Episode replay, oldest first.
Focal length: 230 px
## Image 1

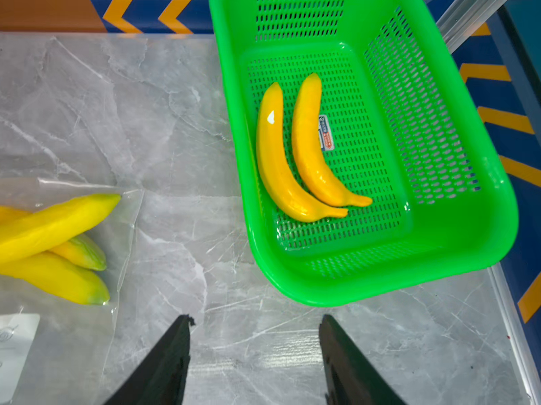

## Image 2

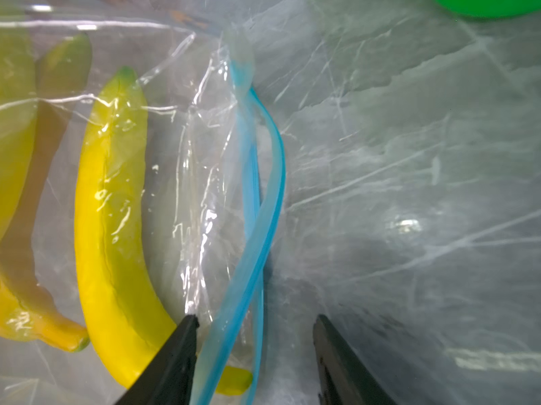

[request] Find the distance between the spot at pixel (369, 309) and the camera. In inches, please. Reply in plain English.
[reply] It's 3.9 inches away.
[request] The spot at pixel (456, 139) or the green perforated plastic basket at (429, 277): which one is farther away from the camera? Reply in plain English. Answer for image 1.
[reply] The spot at pixel (456, 139) is the farther one.
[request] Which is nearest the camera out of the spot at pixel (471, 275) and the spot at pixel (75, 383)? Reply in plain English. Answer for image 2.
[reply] The spot at pixel (471, 275) is nearer the lens.
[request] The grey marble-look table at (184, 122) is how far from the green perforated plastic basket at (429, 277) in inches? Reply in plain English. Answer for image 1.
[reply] ~12.9 inches
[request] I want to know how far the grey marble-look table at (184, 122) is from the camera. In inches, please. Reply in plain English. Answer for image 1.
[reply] About 12.4 inches from the camera.
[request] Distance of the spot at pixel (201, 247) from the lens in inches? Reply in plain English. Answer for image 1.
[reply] About 11.0 inches.
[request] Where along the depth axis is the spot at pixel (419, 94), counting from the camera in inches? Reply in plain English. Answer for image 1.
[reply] The depth is 12.1 inches.
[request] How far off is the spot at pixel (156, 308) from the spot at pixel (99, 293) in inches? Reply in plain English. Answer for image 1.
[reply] Looks like 2.4 inches.
